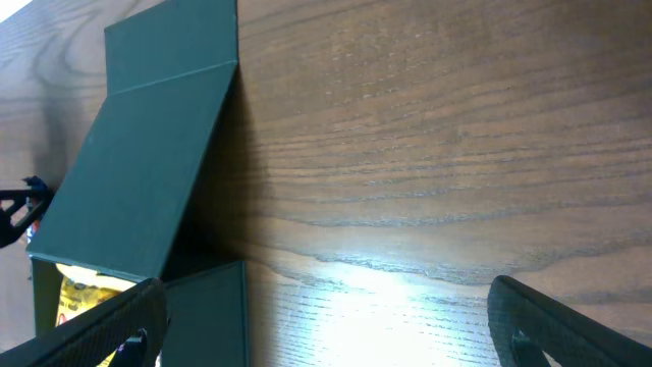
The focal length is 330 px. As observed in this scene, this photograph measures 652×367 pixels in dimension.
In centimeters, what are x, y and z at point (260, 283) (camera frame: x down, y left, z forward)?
(8.4, 5.2, 27.3)

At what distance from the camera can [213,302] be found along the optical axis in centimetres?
25.1

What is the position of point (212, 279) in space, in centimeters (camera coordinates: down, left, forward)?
(7.4, 8.4, 25.0)

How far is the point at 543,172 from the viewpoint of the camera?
0.173 m

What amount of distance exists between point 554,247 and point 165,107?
1.011ft

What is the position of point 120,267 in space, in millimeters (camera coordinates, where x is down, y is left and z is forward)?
(61, 143, 232)

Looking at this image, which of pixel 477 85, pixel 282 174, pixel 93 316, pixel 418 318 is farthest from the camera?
pixel 282 174

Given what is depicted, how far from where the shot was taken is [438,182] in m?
0.200

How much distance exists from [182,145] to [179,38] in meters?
0.120

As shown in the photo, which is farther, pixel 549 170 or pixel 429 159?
pixel 429 159

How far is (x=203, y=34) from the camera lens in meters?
0.293

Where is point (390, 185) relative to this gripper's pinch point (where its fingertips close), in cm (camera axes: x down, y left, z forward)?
(-3.3, -4.4, 12.0)

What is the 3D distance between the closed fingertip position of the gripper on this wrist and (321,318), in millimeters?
164

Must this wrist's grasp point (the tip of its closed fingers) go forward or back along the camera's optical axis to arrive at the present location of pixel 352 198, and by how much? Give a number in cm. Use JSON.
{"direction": "forward", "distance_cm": 13.3}

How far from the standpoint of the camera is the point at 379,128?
0.217 meters

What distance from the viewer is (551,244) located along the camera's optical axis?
172 mm

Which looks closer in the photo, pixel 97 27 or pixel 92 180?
pixel 92 180

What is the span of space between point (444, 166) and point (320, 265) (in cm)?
11.3

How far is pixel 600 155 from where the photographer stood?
0.161 meters

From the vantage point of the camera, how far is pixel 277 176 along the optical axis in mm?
260

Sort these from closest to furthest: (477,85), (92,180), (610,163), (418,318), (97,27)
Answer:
(610,163)
(477,85)
(418,318)
(92,180)
(97,27)

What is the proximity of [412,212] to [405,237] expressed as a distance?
0.016m

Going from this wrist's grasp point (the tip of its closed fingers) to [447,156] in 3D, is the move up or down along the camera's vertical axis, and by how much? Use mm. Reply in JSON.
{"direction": "up", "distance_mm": 50}

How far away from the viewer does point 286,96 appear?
252mm

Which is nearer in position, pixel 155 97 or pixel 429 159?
pixel 429 159

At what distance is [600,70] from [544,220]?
7.8cm

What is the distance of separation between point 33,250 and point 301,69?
294 mm
